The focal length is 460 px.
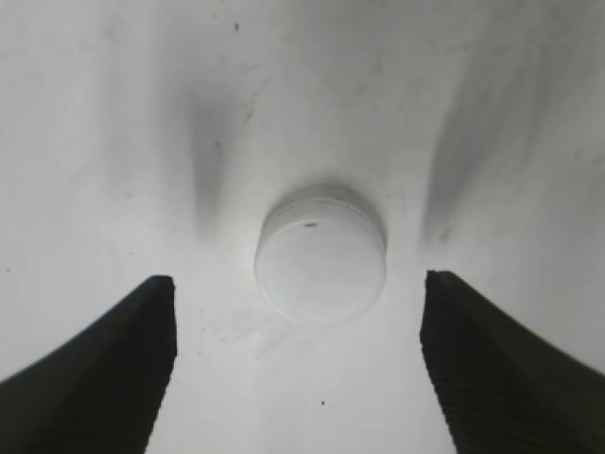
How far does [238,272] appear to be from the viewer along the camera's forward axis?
0.489ft

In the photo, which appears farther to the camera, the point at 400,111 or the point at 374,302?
the point at 374,302

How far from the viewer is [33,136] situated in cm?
13.4

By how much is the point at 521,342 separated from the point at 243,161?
0.272 ft

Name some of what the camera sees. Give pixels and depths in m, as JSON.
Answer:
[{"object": "cap", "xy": [320, 256], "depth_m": 0.136}]

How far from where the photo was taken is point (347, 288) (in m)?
0.140

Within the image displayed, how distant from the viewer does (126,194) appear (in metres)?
0.140

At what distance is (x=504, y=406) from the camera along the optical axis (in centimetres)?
7.9

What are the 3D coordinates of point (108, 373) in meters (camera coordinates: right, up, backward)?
(-0.035, -0.029, -0.083)

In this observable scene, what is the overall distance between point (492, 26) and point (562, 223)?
0.059 metres

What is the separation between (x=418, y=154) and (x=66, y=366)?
9.5 centimetres

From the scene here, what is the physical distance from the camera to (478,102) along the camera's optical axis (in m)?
0.119

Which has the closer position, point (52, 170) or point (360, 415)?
point (52, 170)

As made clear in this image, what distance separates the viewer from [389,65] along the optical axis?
0.117 metres

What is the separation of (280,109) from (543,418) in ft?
0.296

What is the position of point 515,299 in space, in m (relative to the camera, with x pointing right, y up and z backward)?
(0.066, -0.028, -0.145)

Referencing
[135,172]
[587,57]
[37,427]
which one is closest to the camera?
[37,427]

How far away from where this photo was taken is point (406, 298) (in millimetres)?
148
